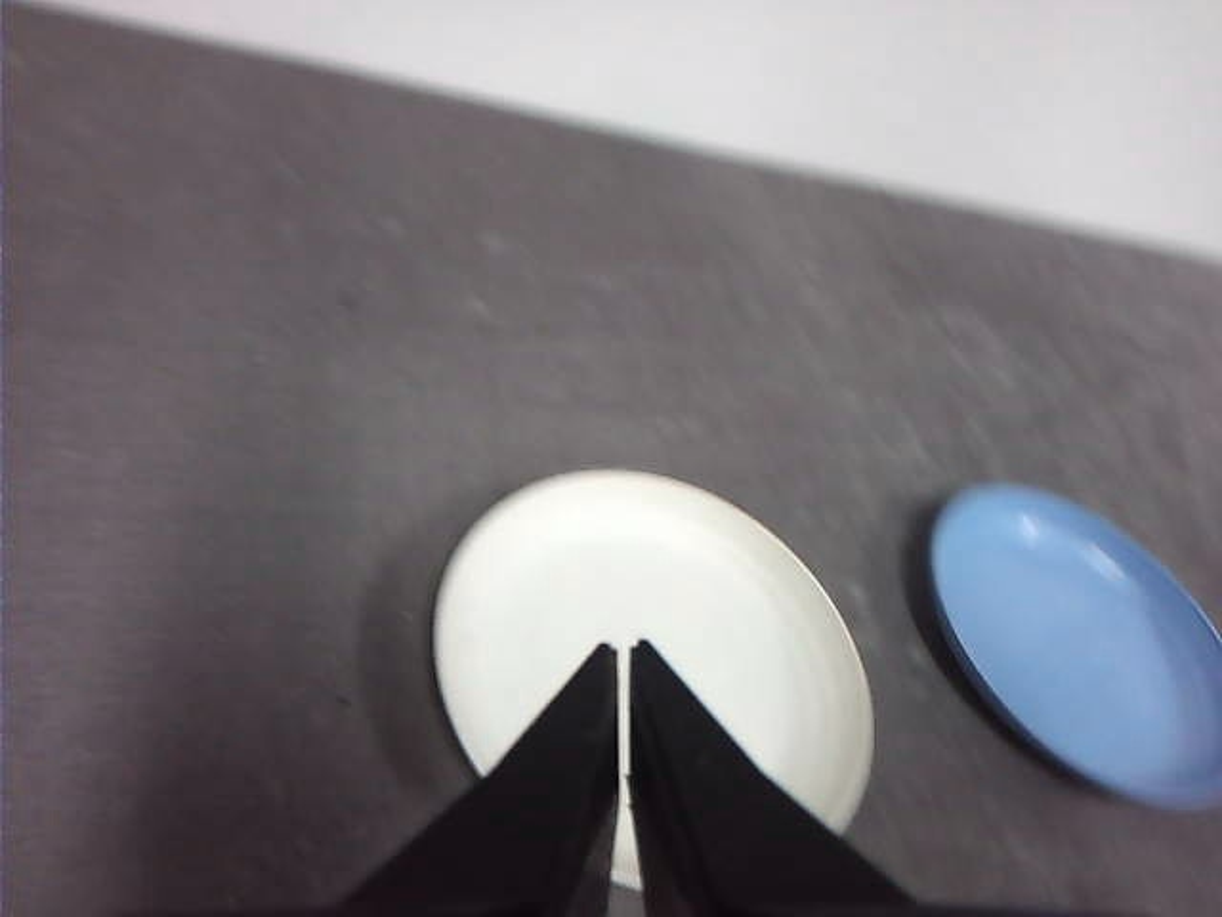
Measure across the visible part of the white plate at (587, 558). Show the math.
Actual size ≈ 20.4 cm
Opposite edges: (437, 602), (861, 671)
Apparent size = √((861 − 437)² + (671 − 602)²) = 430 px
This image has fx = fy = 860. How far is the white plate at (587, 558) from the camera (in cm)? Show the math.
Depth = focal length × actual size ÷ apparent size = 860 × 20.4 ÷ 430 = 40.8 cm
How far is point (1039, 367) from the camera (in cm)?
71.9
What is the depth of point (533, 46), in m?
0.670
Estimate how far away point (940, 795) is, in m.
0.412
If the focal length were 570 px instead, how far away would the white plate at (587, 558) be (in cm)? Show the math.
Depth = focal length × actual size ÷ apparent size = 570 × 20.4 ÷ 430 = 27.0 cm
